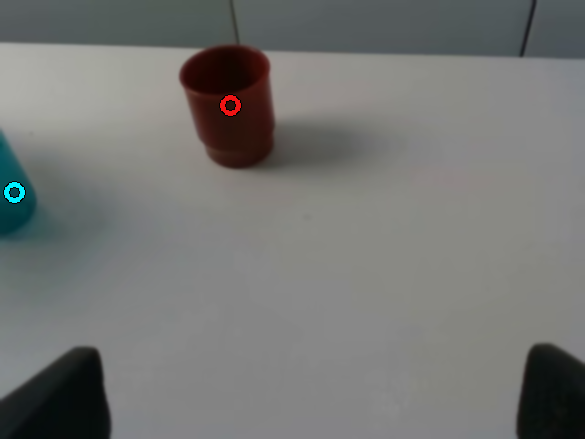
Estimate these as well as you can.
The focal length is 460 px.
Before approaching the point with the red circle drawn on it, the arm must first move 6 cm to the left and 1 cm up.
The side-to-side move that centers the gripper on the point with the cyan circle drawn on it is 27 cm to the left.
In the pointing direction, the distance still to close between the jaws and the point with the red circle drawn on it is 34 cm.
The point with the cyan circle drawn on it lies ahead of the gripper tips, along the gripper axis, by 33 cm.
